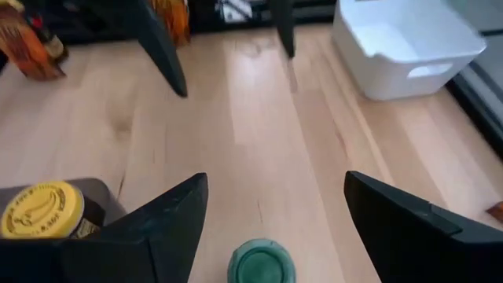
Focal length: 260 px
**Question:** An arrow drawn on the photo from the brown packet @ column 21, row 46 to the lid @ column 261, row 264 points which way horizontally, left or right?
**Answer:** right

**Question:** Suppose another picture is butted against this photo's left edge. Is the brown packet @ column 21, row 46 nearer that shared border than the opposite edge?
**Answer:** yes

**Question:** Compared with the lid, does the brown packet @ column 21, row 46 need the focus ring turned more toward minimum focus?
**Answer:** no

